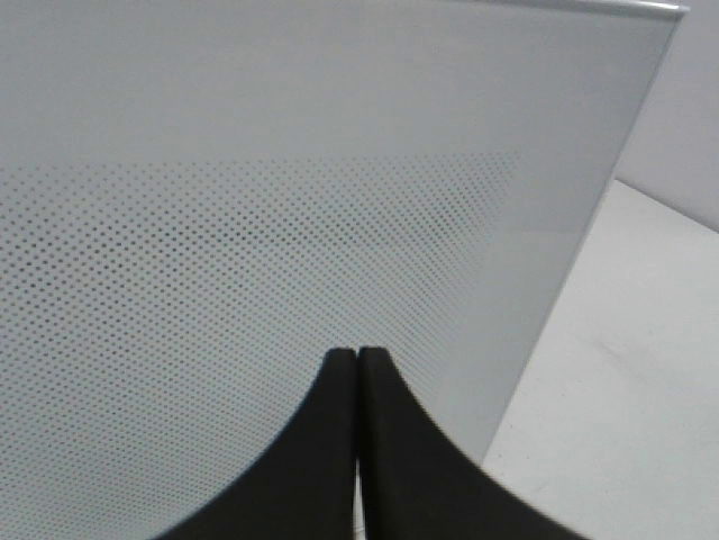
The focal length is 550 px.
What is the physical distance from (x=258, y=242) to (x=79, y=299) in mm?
50

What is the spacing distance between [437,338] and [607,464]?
0.213m

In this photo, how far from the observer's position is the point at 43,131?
132 millimetres

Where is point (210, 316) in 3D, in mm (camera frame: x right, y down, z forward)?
(-44, 21, 168)

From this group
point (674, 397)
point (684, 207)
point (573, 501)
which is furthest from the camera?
point (684, 207)

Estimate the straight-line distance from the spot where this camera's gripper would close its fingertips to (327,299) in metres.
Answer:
0.062

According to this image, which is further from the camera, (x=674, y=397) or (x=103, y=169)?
(x=674, y=397)

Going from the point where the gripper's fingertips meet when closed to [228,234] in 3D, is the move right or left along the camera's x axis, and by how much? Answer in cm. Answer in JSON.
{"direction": "left", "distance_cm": 3.7}

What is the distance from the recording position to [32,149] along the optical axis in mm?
132

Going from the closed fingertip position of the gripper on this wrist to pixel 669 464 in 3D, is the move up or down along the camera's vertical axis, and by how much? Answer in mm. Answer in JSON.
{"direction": "down", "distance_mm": 106}

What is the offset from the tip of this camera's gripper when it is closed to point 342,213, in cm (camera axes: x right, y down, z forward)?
(-0.5, -4.1, 4.6)

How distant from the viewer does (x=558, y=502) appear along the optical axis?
32.2 centimetres

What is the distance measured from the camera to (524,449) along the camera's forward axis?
349mm

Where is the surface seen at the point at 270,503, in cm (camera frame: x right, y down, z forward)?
(-1.0, 3.0, 6.5)

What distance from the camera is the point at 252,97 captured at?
0.471ft

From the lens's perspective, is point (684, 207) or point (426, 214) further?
point (684, 207)

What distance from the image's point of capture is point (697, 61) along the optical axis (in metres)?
0.603

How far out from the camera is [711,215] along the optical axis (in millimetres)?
625

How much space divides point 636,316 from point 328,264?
0.390 metres

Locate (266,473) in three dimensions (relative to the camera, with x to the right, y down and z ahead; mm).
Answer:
(-12, 30, 73)

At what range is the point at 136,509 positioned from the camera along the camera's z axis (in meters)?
0.195

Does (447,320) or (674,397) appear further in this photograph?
(674,397)

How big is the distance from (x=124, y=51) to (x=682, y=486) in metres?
0.379

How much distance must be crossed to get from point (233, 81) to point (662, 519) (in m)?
0.337

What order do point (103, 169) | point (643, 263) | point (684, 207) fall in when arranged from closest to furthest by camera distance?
point (103, 169) < point (643, 263) < point (684, 207)

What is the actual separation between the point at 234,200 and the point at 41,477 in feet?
0.354

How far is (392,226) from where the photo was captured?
176 millimetres
